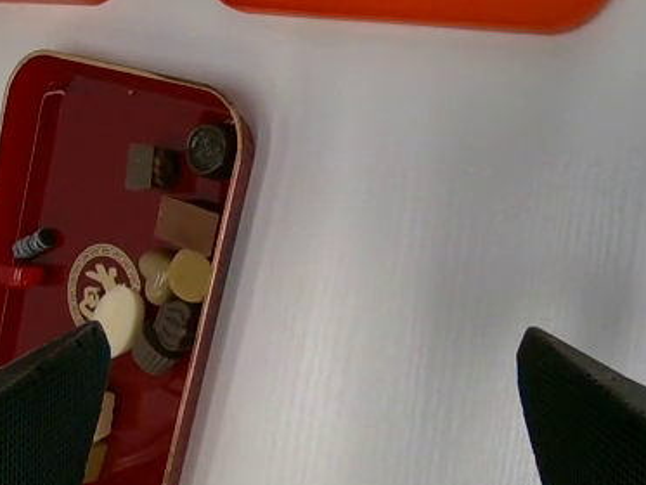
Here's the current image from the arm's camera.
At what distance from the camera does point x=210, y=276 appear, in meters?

0.316 m

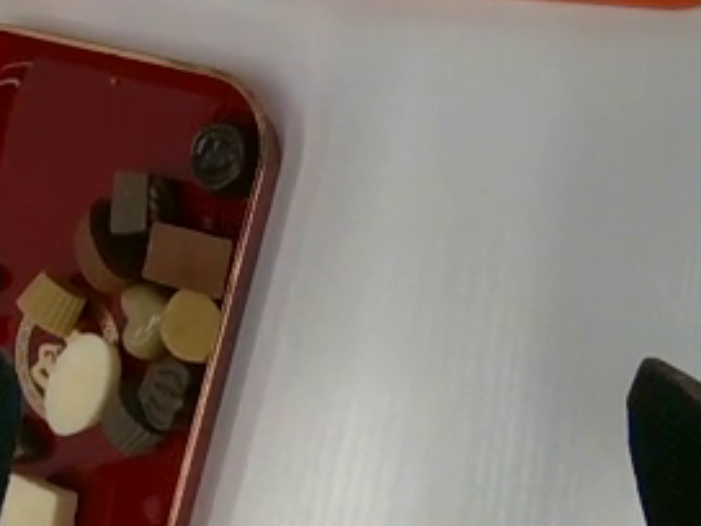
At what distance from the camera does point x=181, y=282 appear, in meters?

0.353 m

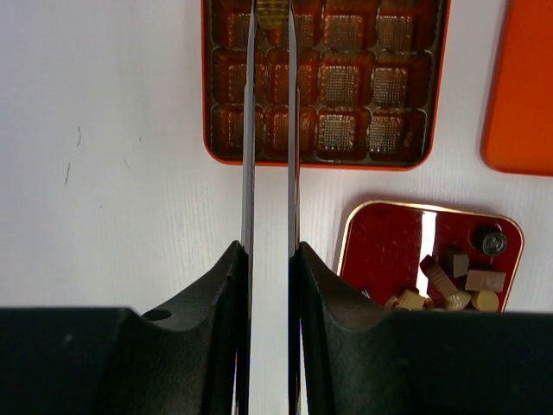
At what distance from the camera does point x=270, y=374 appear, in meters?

0.385 m

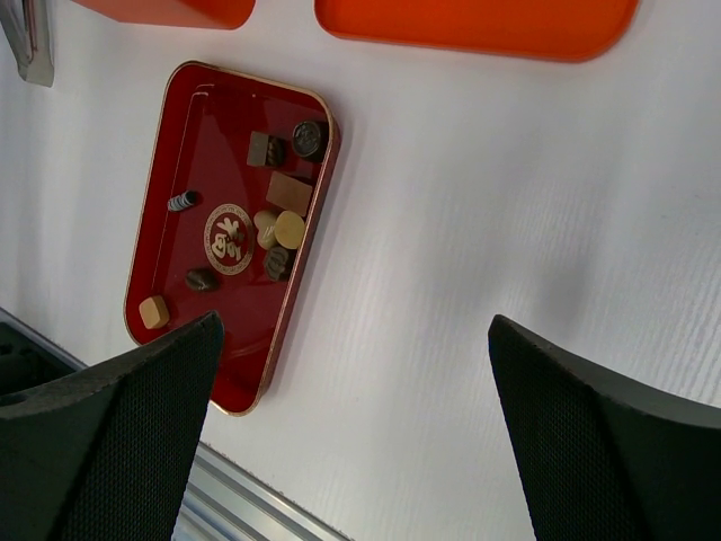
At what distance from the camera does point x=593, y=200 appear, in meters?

0.220 m

